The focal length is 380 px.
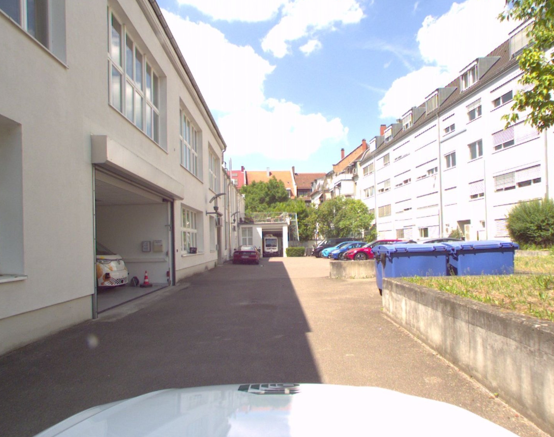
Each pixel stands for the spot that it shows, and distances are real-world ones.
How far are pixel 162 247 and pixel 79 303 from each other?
6.76 m

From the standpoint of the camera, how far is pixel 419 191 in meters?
38.5

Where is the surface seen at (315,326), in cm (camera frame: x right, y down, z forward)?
(67, 183, 636)

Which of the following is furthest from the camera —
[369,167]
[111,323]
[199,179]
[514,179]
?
[369,167]

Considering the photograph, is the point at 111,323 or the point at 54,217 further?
the point at 111,323

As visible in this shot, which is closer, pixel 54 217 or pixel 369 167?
pixel 54 217

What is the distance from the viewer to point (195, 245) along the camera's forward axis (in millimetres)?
19680

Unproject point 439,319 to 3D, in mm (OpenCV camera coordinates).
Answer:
(2012, 1249, 4682)

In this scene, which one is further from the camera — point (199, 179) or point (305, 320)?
point (199, 179)

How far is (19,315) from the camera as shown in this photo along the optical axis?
5.38m

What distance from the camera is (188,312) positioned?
8161 mm

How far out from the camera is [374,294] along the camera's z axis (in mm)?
9918

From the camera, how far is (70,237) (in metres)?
6.86

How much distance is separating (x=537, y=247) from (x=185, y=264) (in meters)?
15.8

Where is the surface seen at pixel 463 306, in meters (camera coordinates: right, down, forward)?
(2.01, 0.94, 4.08)

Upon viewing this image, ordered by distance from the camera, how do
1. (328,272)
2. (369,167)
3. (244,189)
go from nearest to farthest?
(328,272), (369,167), (244,189)

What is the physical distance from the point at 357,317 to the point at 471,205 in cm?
2736

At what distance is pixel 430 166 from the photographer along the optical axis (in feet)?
120

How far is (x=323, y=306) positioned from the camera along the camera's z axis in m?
8.38

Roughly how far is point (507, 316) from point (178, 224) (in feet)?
42.0

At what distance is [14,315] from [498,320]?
6146 mm

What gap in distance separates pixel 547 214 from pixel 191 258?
1628 cm

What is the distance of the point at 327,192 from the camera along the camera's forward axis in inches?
2778
